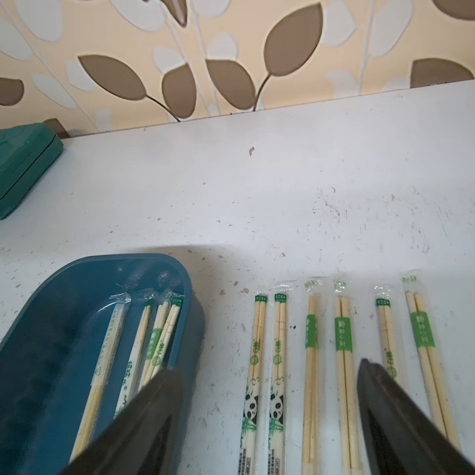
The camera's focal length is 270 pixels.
<question>side-to-side offset of the dark teal plastic tray at (11, 432) from fingertips</question>
<answer>216 mm to the left</answer>
<question>For the hand to aim right at the dark teal plastic tray at (11, 432), up or down according to its camera?</question>
<answer>down</answer>
<question>What's the depth of the dark teal plastic tray at (11, 432) in this frame?</question>
<answer>around 225 mm</answer>
